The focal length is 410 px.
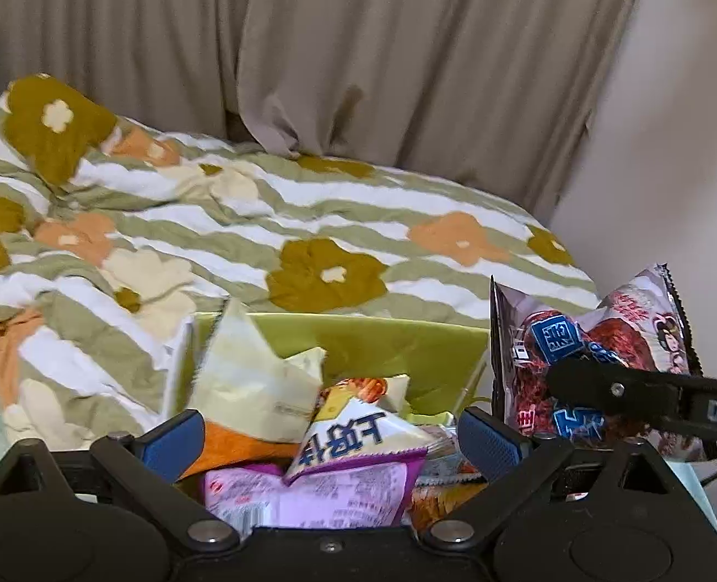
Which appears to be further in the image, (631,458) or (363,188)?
(363,188)

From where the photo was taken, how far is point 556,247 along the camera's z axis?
119.7cm

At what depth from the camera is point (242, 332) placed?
20.7 centimetres

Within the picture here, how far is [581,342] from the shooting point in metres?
0.154

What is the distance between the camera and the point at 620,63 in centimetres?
108.0

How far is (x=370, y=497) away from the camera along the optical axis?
0.179 meters

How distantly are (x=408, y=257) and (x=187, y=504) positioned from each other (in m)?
0.863

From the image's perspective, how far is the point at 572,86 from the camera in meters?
1.201

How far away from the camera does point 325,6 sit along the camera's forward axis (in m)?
0.932

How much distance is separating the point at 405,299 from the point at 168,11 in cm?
103.8

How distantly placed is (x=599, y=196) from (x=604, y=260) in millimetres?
227

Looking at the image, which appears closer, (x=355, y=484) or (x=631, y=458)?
(x=631, y=458)

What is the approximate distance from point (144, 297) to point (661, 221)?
1352mm

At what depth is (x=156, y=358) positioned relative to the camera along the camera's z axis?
0.535 metres

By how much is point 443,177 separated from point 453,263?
593 millimetres

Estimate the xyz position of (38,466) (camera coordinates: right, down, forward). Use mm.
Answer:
(-71, 38, 65)

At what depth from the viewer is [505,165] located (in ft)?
4.565

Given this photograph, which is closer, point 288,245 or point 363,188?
point 288,245

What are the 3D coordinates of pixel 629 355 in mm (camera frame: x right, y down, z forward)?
(112, 24, 141)

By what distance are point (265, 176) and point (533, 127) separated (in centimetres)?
96.3

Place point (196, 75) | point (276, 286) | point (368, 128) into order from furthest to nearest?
point (368, 128) > point (196, 75) > point (276, 286)

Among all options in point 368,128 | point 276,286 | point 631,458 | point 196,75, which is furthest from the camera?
point 368,128

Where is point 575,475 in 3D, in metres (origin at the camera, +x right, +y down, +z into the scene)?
(0.054, 0.043, 0.083)
